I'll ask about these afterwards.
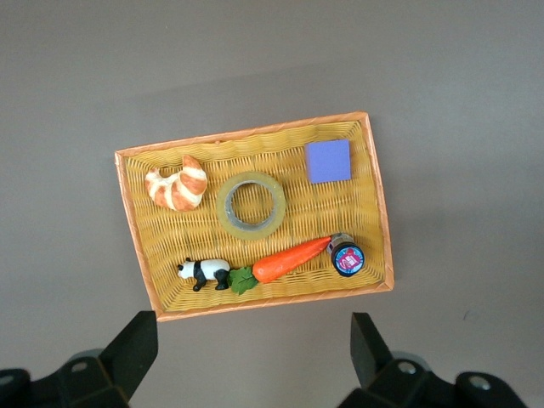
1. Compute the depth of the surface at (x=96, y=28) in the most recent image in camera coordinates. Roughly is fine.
54 centimetres.
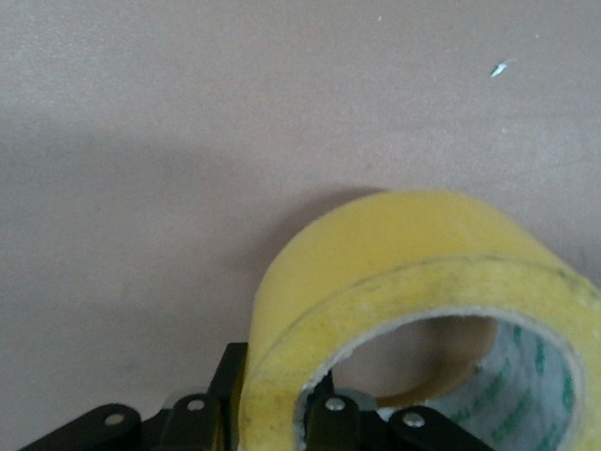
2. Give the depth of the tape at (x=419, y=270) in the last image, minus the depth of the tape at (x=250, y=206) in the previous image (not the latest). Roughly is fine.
-46 centimetres.
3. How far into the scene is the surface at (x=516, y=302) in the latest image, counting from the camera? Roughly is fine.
11 centimetres.
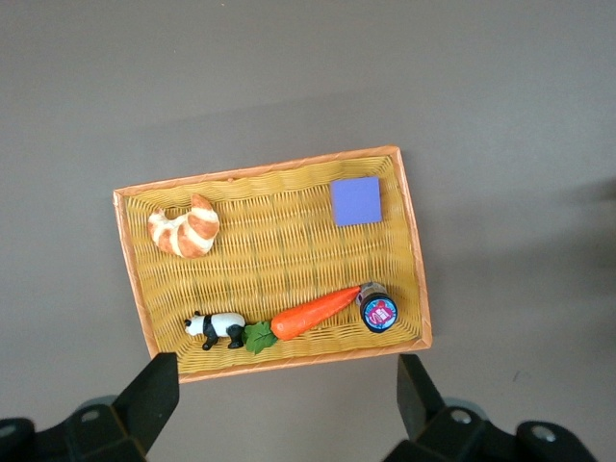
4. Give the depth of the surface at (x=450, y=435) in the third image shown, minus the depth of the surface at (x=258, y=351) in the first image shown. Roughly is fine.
-51 centimetres.
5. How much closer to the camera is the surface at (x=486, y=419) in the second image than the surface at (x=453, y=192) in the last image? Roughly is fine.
39 centimetres.
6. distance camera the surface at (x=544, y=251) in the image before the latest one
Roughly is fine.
14 centimetres.
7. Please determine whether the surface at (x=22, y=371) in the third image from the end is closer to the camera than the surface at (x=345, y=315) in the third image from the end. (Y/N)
Y.
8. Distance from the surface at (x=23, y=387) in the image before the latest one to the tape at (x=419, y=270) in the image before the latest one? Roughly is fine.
16 centimetres.
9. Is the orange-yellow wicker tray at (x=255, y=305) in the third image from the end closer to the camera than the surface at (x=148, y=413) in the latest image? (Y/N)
N.
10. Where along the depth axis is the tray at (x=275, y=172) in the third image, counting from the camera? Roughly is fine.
51 centimetres.
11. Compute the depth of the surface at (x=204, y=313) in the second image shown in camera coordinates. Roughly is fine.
18 centimetres.
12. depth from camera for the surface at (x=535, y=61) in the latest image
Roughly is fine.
54 centimetres.
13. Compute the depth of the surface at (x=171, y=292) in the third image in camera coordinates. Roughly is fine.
56 centimetres.
